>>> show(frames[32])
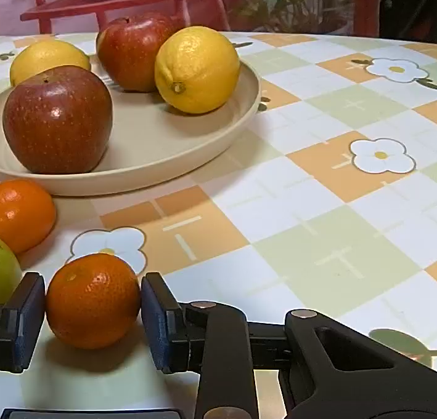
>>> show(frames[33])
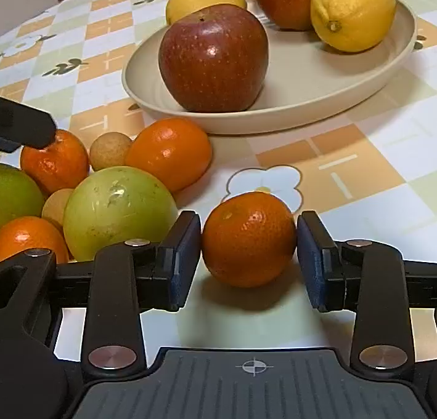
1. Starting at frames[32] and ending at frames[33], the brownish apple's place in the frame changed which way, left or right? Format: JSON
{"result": "right"}
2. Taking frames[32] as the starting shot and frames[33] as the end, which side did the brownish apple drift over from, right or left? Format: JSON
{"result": "left"}
